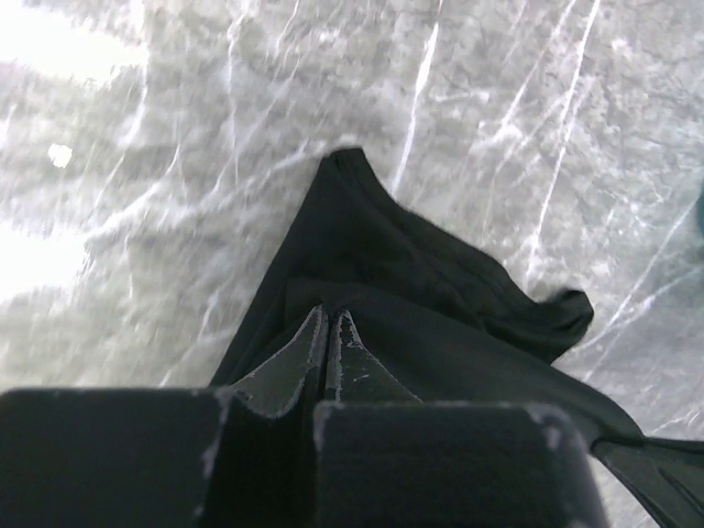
Question: Checking: how far is the surface at (400, 138) from my camera right now?
Answer: About 216 millimeters

Question: Work out how far the surface at (184, 53) is from the camera's viewpoint.
Answer: About 168 millimeters

Question: What's the additional depth of the surface at (113, 257) compared with the surface at (442, 441)?
Answer: About 153 millimeters

Question: Has the surface at (213, 47) got more than 80 millimeters of space between it and the camera?
Answer: Yes

